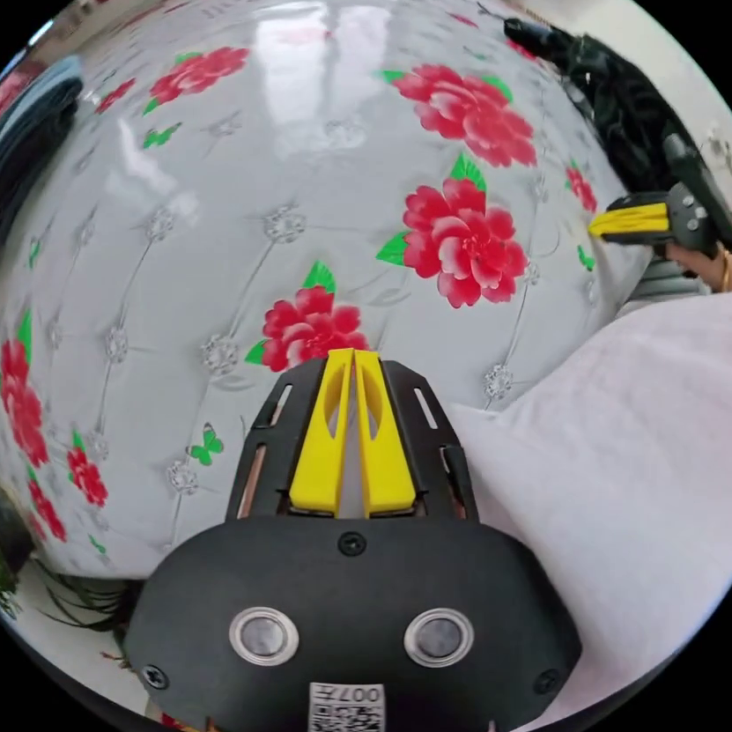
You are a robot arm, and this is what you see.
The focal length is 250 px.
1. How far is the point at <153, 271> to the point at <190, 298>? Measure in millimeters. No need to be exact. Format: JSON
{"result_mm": 45}
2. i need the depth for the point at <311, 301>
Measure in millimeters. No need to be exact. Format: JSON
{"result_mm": 165}
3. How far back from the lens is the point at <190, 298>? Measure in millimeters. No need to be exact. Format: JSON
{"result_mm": 150}
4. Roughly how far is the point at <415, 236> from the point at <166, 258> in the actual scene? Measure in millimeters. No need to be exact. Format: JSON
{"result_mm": 197}
